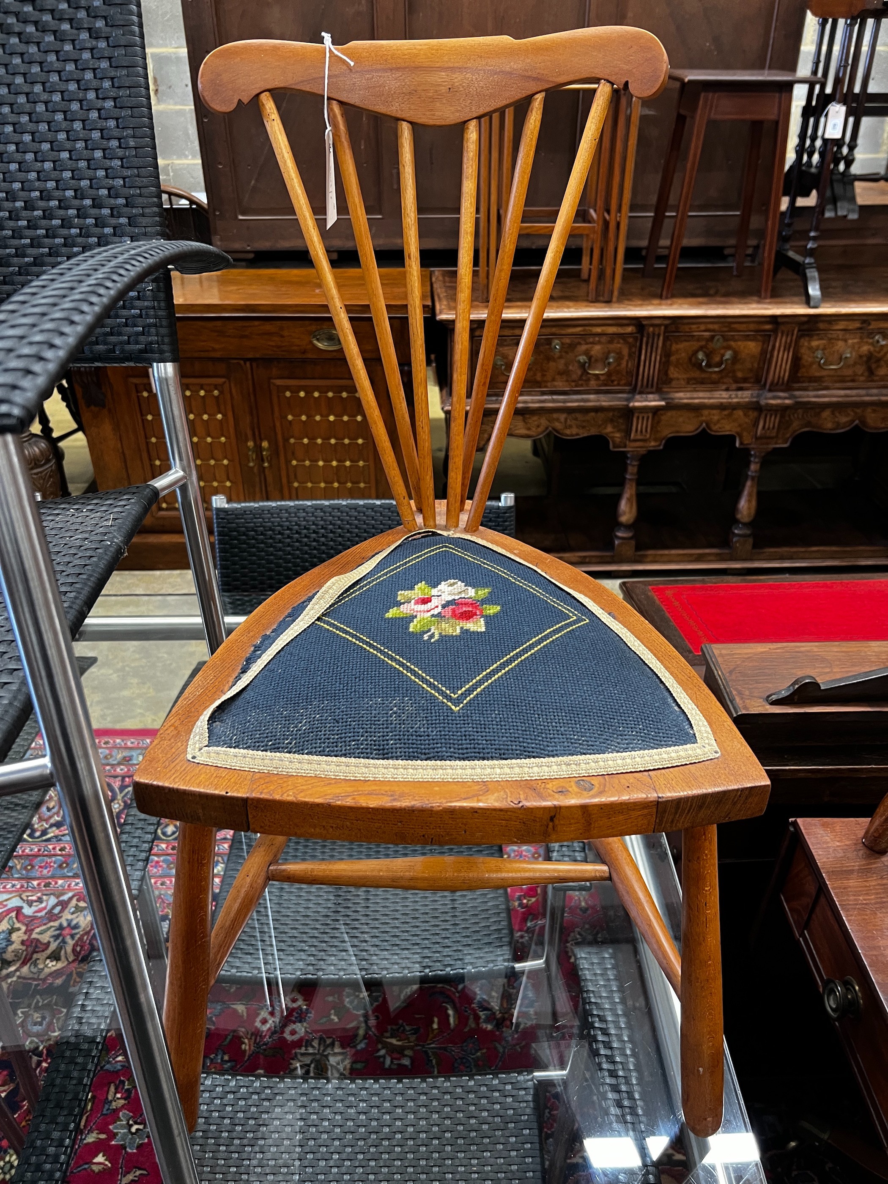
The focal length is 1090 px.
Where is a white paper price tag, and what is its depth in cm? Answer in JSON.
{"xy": [328, 128], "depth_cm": 89.3}
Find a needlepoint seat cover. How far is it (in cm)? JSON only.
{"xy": [451, 680], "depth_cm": 73.7}
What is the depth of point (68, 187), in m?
0.86
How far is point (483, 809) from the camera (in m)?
0.67
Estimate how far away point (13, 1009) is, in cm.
89.1
